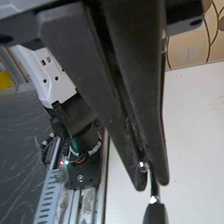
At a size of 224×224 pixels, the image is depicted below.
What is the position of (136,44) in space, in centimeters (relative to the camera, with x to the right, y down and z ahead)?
(1.0, -2.3, 8.0)

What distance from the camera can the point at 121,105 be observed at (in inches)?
3.69

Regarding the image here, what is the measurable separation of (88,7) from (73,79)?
2.5 cm

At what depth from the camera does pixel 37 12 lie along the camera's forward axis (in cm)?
8.6

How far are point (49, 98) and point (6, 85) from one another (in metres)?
0.465

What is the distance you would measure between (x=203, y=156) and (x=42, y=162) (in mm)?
353

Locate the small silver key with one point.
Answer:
(153, 198)

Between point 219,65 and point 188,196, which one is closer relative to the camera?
point 188,196

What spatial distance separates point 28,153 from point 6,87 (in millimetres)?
321

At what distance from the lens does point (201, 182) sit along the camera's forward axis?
387mm

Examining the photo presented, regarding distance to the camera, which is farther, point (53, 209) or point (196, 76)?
point (196, 76)

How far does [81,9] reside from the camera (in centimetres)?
8.0

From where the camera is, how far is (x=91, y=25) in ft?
0.266

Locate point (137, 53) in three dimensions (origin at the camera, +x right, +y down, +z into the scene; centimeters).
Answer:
(1.0, -2.0, 8.1)

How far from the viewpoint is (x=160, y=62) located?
0.269 ft

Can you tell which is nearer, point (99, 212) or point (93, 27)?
point (93, 27)

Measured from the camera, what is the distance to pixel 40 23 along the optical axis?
0.084 metres

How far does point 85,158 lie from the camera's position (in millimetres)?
486
